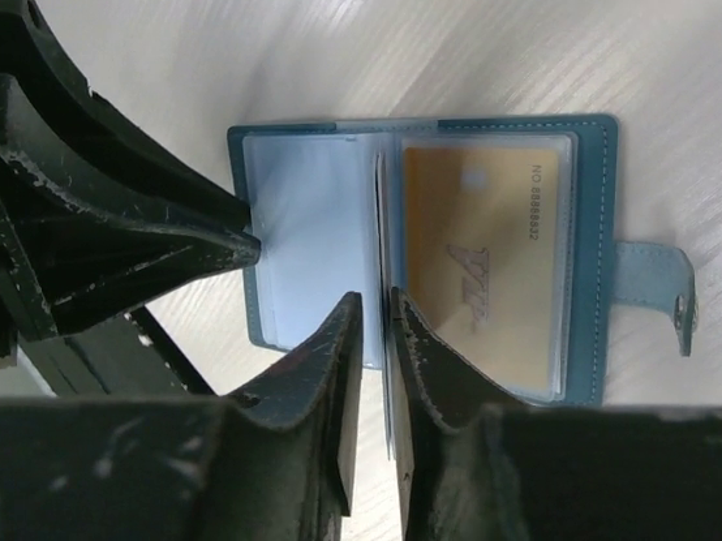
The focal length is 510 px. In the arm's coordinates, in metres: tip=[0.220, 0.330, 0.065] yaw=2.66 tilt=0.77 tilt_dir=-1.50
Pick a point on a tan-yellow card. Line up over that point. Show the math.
Tan-yellow card: pixel (481, 205)
Where the gripper would land: (435, 261)
Offset right in the image: about 0.016 m
Offset up in the image: about 0.023 m
Image right, in the arm's axes = (cos(yaw), sin(yaw)) = (cos(2.66), sin(2.66)) = (-0.886, 0.463)
Image up, in the arm's axes = (-sin(yaw), cos(yaw)) = (-0.463, -0.886)
Move = offset right * image right + offset up * image up = 0.016 * (-0.886, 0.463) + 0.023 * (-0.463, -0.886) = (-0.025, -0.013) m
Target = tip + move = (0.220, 0.330) + (-0.025, -0.013) = (0.195, 0.317) m
Distance to move = sqrt((-0.025)^2 + (-0.013)^2) = 0.028 m
Lined up before moving (within 0.02 m)? 0.028 >= 0.02, so no
